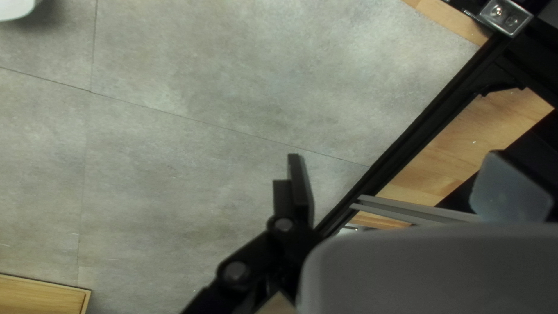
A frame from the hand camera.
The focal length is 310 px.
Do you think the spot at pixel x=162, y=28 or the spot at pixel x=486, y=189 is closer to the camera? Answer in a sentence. Between the spot at pixel x=162, y=28 and the spot at pixel x=486, y=189, the one more in the foreground is the spot at pixel x=486, y=189.
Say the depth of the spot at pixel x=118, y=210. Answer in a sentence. The estimated depth of the spot at pixel x=118, y=210 from the camera is 38.2 cm.
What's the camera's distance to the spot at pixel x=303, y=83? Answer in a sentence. By my estimate, the spot at pixel x=303, y=83 is 28.8 cm from the camera.
